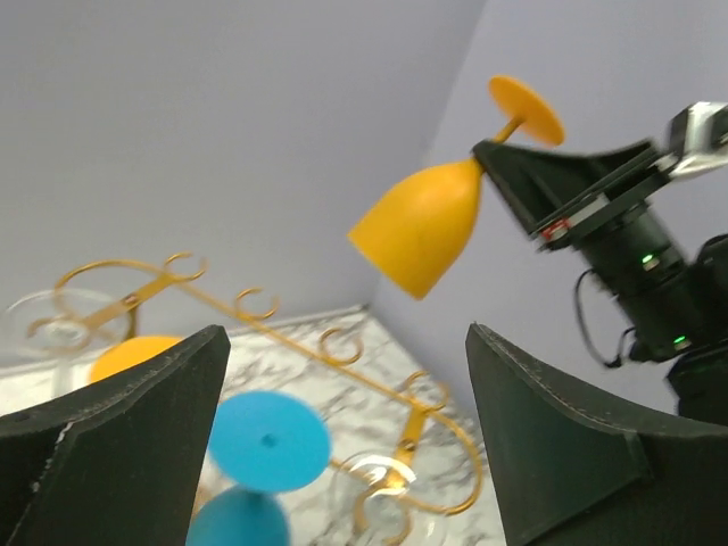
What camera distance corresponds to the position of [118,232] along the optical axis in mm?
610

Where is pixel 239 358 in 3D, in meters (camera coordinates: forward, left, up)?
(0.776, 0.224, -0.140)

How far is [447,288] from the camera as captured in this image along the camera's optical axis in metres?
0.904

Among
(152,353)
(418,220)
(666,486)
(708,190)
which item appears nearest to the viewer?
(666,486)

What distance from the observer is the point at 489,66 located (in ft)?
2.493

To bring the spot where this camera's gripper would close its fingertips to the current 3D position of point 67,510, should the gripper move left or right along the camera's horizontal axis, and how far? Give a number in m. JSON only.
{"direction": "left", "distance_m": 0.041}

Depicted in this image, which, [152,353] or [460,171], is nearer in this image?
[152,353]

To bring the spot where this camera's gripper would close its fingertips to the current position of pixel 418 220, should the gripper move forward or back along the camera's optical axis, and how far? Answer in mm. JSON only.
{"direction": "forward", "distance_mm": 178}

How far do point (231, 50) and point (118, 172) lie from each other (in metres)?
0.209

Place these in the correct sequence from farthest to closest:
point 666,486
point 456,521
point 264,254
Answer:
point 264,254 > point 456,521 > point 666,486

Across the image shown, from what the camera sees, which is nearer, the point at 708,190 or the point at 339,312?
the point at 708,190

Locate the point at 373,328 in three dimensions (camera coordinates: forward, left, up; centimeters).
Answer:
(97.4, -1.3, -10.8)

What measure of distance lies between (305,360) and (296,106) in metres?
0.438

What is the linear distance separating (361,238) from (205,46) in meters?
0.362

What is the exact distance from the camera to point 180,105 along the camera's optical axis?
0.555m

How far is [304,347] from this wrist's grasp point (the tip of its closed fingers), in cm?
71.6

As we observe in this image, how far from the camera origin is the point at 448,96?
2.734 ft

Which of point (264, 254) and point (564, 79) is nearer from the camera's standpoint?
point (564, 79)

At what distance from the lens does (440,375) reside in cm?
89.9

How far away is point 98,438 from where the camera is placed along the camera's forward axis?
7.7 cm

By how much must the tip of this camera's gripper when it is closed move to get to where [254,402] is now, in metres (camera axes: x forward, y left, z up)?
(0.133, 0.065, -0.060)

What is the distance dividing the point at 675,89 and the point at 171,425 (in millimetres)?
683

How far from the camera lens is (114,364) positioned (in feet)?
0.888

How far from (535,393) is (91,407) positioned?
86 millimetres

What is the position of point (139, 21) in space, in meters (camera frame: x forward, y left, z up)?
(0.473, 0.245, 0.276)

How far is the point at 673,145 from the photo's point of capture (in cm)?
31.6

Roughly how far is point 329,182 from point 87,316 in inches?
21.16
